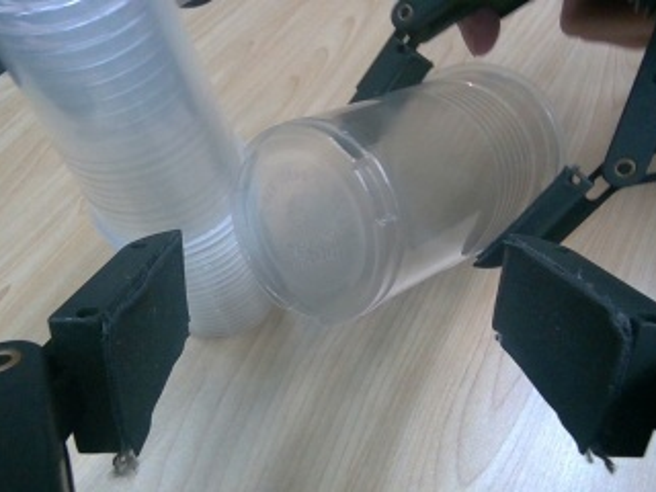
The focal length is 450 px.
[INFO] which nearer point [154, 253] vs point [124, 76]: point [154, 253]
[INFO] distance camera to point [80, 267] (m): 0.271
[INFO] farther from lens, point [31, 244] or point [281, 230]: point [31, 244]
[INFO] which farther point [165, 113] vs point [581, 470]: point [581, 470]
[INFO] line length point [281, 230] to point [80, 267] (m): 0.217
